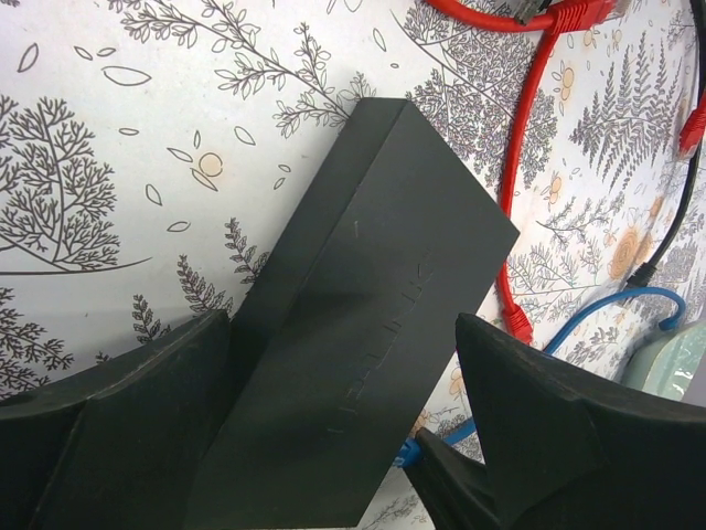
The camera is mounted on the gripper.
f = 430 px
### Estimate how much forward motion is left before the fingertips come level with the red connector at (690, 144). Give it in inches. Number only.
8.5

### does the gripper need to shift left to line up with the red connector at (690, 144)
Nope.

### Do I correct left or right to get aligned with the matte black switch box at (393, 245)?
right

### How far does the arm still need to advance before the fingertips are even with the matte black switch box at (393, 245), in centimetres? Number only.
2.4

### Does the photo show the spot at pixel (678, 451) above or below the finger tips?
Below.

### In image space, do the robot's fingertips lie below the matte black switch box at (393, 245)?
Yep.

